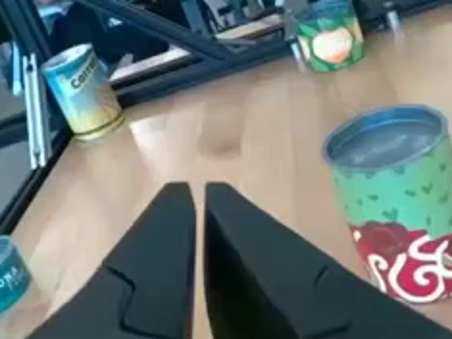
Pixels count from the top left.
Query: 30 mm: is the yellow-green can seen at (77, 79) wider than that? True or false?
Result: true
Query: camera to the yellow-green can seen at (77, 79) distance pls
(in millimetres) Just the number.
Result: 729
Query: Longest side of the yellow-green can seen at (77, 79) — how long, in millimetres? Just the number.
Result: 109
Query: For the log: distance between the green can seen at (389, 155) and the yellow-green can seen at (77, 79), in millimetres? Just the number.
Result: 464
